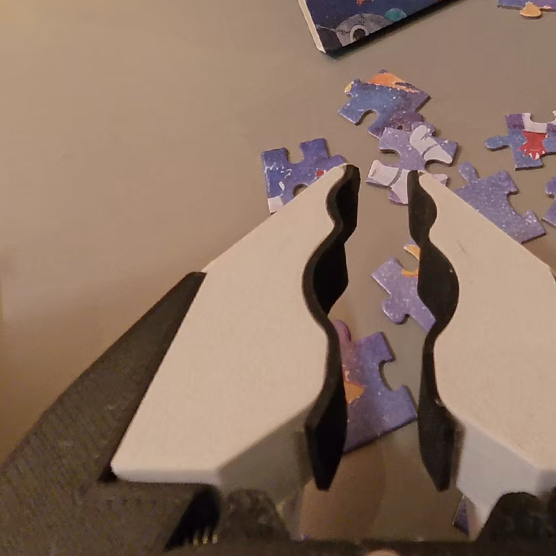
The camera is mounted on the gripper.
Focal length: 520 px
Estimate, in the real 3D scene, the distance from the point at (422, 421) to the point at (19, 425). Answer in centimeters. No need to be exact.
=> 13
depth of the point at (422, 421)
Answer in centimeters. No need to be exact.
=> 16
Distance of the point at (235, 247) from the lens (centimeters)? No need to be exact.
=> 11
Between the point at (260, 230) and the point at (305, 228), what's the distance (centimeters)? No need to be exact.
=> 1
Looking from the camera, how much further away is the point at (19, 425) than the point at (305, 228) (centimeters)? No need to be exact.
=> 10
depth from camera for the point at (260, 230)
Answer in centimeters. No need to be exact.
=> 11
